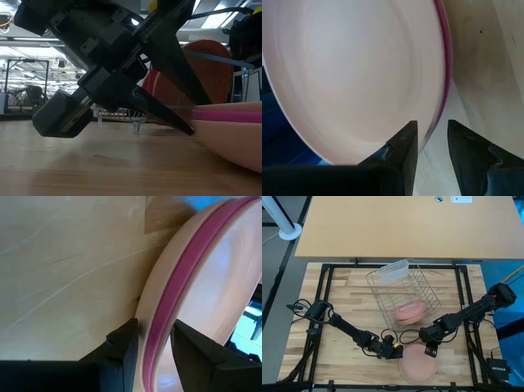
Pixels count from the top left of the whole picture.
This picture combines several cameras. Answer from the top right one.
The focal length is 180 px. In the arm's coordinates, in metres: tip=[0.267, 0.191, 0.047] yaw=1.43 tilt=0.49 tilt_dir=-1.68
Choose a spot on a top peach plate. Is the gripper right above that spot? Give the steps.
Top peach plate: at (348, 76)
Spot straight below the gripper: (458, 102)
Error right in the image ≈ -0.100 m
Error up in the image ≈ 0.014 m
Image right, in the arm's axes = (cos(yaw), sin(yaw)) = (cos(1.43), sin(1.43)) = (0.140, 0.990)
Image up, in the arm's axes = (-sin(yaw), cos(yaw)) = (-0.990, 0.140)
Move = error right × image right + error up × image up = -0.100 × (0.140, 0.990) + 0.014 × (-0.990, 0.140) = (-0.028, -0.097) m
Goal = tip + move = (0.267, 0.191) + (-0.028, -0.097) = (0.239, 0.094) m
Distance to move = √((-0.028)² + (-0.097)²) = 0.101 m
Lined up (within 0.02 m)? 0.101 ≥ 0.02, so no
